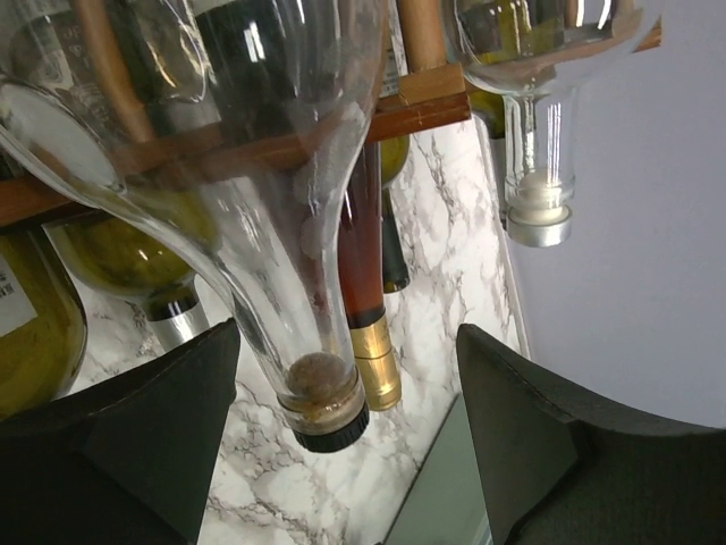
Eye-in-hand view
1. Would pushing the white label at 16,307 toward the gripper mean moving it leftward in the camera's view?
no
2. Of the two ends of the x-interval covering the wine bottle at 359,235 and the white label at 16,307, which, left or right, is set by the white label at 16,307?
left
